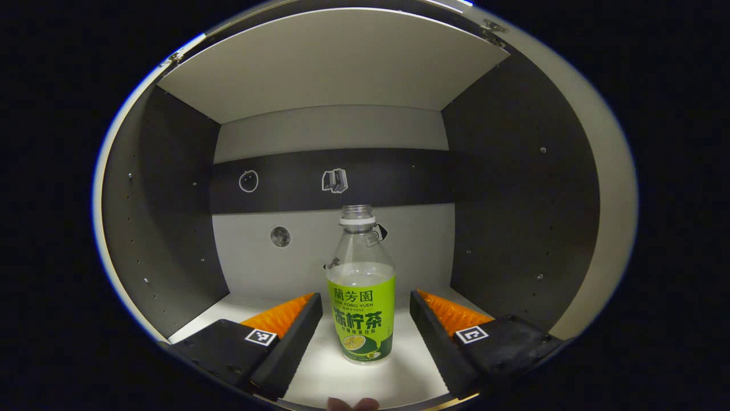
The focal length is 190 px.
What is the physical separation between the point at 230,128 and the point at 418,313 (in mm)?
474

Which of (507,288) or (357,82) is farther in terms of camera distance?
(357,82)

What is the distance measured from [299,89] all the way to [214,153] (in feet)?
0.765

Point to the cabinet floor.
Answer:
[307, 377]

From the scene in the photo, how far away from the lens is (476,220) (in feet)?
0.850

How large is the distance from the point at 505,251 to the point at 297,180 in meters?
0.348

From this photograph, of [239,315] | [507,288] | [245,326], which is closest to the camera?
[245,326]

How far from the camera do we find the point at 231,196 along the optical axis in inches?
11.11

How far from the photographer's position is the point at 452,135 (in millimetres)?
300

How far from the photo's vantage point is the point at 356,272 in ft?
0.447

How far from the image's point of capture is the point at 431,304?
120mm

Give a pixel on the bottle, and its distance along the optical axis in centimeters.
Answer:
[360, 311], 13.0 centimeters

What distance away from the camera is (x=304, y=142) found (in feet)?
0.968

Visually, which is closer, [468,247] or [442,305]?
[442,305]

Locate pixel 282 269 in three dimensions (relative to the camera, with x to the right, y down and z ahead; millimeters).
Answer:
(-152, 129, 299)

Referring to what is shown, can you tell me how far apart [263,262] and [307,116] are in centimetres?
32.7

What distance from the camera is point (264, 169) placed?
0.947 feet

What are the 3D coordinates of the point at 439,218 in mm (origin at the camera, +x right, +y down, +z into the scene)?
(142, 23, 322)

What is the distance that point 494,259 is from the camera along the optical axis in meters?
0.211
